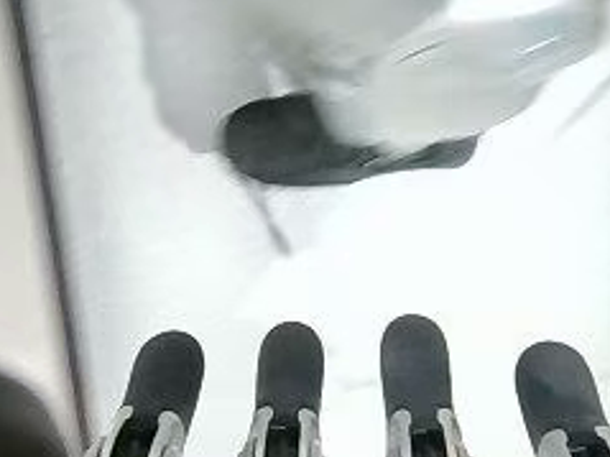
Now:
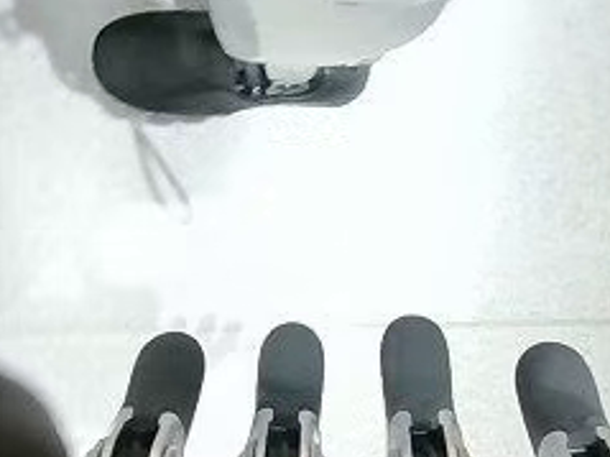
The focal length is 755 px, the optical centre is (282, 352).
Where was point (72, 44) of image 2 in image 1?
[200, 132]
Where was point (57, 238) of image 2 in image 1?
[189, 312]
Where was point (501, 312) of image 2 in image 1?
out of view
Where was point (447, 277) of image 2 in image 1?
[576, 331]
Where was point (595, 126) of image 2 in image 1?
out of view
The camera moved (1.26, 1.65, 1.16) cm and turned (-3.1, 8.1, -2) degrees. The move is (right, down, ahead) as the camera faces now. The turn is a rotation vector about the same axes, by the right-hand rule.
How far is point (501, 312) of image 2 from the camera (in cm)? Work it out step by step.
Same point in image 1: out of view, so can't triangulate
Depth ≈ 57.0 cm
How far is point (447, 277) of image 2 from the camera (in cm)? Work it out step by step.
Same point in image 1: (576, 331)
Lens distortion: small
Without the rotation = (576, 331) rotated by (3.1, -8.1, 2) degrees = (461, 300)
Parallax in y = 300 − 277 = 23 px
Pixels from centre = 300 − 352 = -52 px
Depth = (focal length × move down − pixels from centre × move ahead) ÷ parallax = (755 × 1.65 − (-52) × 1.16) ÷ 23 = (1245.75 − (-60.32)) ÷ 23 = 1306.07 ÷ 23 = 56.8 cm
